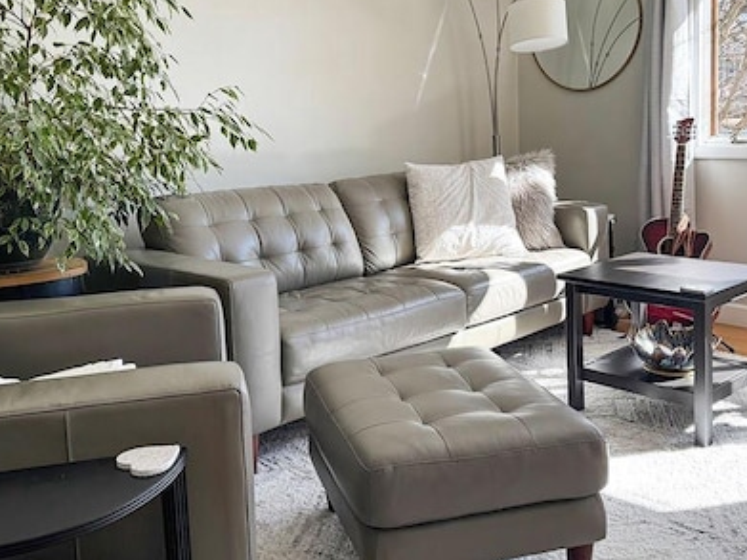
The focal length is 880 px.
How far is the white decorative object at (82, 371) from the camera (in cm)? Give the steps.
Edges: (29, 379), (136, 364)
Actual span ≈ 23.8 cm
Span in pixels = √((136 − 29)² + (379 − 364)²) = 108 px
Depth = focal length × actual span ÷ span in pixels = 880 × 23.8 ÷ 108 = 193.9 cm
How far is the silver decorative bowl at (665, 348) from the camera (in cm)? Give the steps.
Edges: (630, 344), (693, 344)
Actual span ≈ 21.9 cm
Span in pixels = 693 − 630 = 63 px
Depth = focal length × actual span ÷ span in pixels = 880 × 21.9 ÷ 63 = 305.9 cm
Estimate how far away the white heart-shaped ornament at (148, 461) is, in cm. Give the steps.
Edges: (115, 462), (181, 453)
Actual span ≈ 11.4 cm
Span in pixels = √((181 − 115)² + (462 − 453)²) = 67 px
Depth = focal length × actual span ÷ span in pixels = 880 × 11.4 ÷ 67 = 149.7 cm
